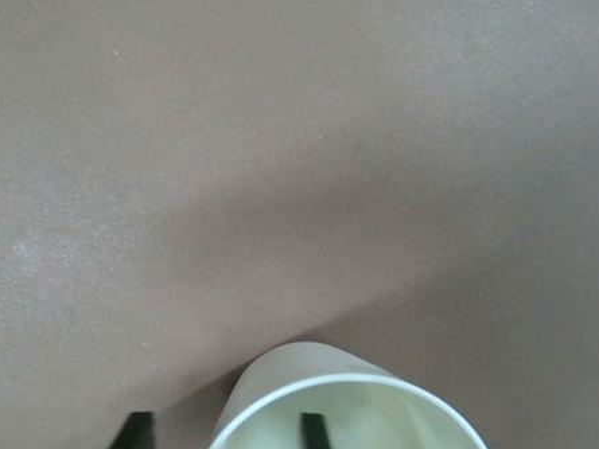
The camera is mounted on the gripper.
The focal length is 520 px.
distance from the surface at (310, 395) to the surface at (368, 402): 2.2 centimetres
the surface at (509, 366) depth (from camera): 21.1 centimetres
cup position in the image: (361, 405)
